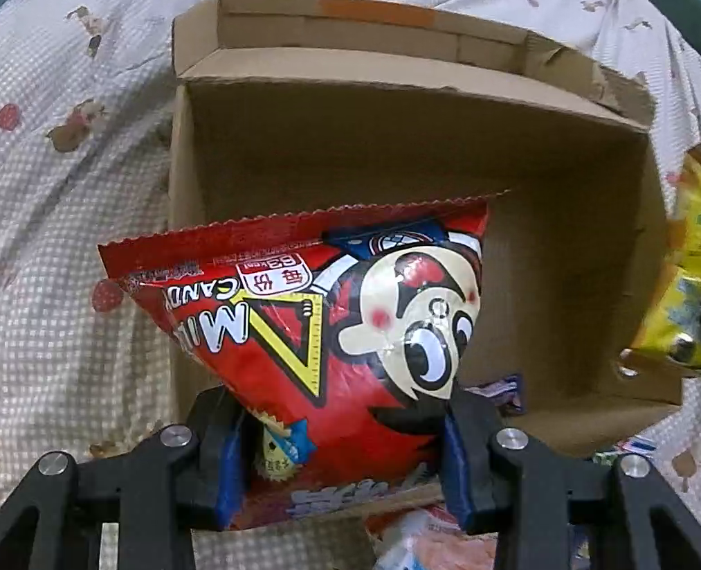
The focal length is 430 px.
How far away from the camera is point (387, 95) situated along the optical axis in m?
0.18

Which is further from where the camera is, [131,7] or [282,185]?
[131,7]

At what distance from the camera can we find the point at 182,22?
0.530 feet

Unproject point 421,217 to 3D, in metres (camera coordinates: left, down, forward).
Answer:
(-0.018, -0.017, 0.107)

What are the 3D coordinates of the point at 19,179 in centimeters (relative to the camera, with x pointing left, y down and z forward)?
(24.5, -7.2, 23.8)

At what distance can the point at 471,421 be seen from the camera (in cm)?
8.5

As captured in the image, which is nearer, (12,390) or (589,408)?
(12,390)

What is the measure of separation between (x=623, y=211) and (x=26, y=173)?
42.8 cm

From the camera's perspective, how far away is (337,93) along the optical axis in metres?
0.18

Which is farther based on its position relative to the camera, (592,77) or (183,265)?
(592,77)

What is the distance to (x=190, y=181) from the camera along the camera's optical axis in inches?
6.85

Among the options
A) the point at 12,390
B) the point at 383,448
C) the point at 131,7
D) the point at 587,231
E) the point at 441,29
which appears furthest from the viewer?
the point at 131,7

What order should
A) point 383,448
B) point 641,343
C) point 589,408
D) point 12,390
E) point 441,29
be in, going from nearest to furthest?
1. point 383,448
2. point 641,343
3. point 12,390
4. point 589,408
5. point 441,29

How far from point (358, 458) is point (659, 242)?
245 millimetres

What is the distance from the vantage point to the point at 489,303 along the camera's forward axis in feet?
0.92

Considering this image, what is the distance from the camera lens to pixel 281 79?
0.540 feet

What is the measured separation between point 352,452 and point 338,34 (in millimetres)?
326

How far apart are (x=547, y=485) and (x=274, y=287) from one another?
66mm

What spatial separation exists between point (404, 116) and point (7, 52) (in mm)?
351

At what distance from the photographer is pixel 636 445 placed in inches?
9.98

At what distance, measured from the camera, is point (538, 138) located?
8.90 inches

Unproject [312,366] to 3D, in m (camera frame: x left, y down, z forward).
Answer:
(0.007, 0.016, 0.080)

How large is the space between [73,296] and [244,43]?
0.751ft
